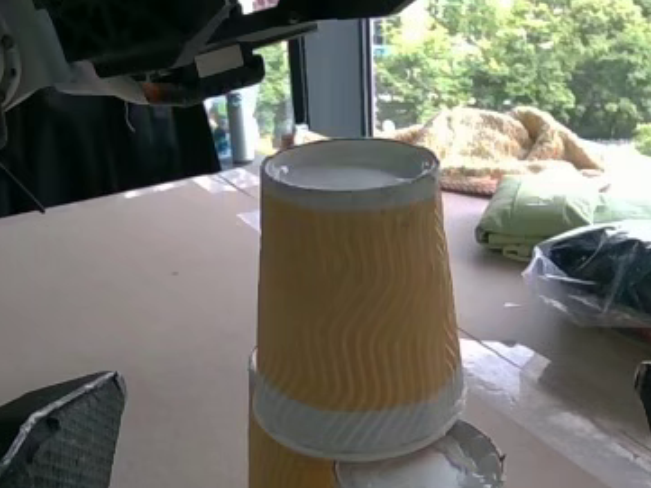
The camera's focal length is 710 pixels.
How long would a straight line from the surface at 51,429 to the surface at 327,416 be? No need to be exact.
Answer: approximately 15 cm
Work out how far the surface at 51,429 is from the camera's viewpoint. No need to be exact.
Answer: approximately 8 cm
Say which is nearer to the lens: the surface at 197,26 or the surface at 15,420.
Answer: the surface at 15,420
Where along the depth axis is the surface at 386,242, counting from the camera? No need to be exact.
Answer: approximately 20 cm
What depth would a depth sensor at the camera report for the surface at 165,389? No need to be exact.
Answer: approximately 41 cm
